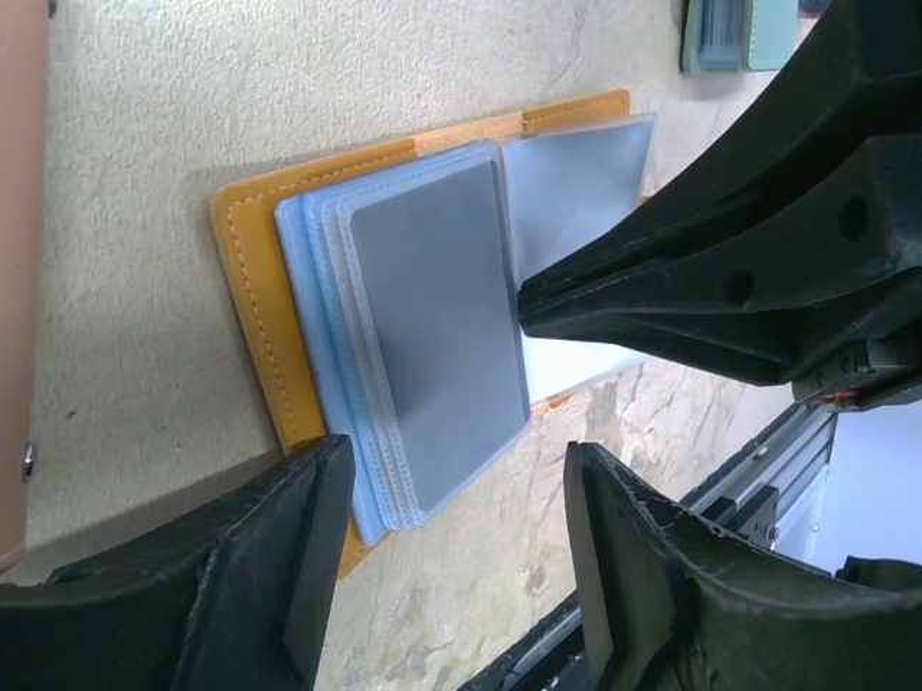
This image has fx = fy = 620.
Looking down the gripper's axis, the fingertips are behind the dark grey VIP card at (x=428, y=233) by 0.046 meters.
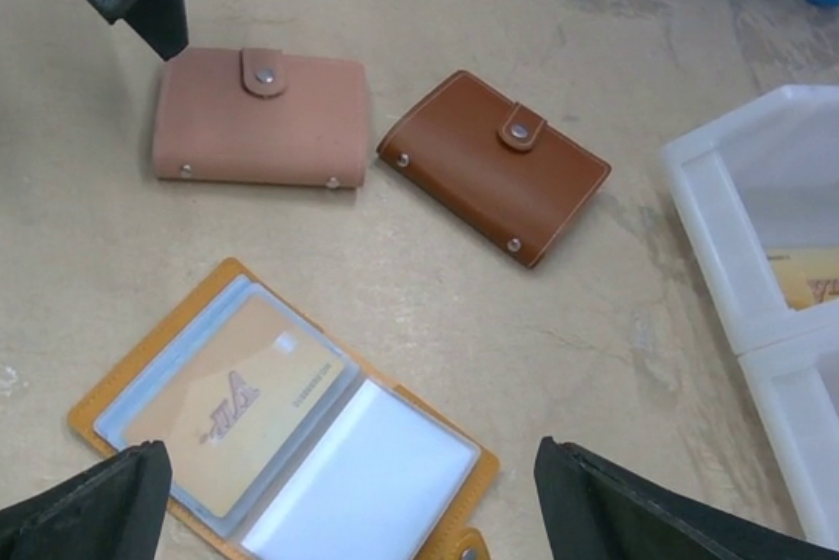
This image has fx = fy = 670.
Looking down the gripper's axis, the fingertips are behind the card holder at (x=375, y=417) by 0.104 meters.
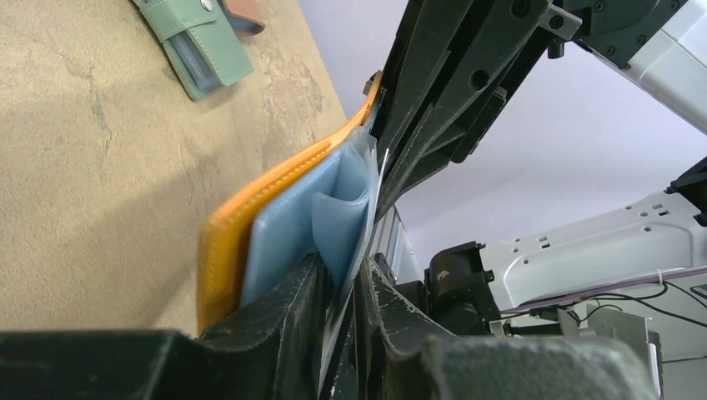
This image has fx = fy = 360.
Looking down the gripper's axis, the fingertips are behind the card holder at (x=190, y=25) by 0.162 meters.
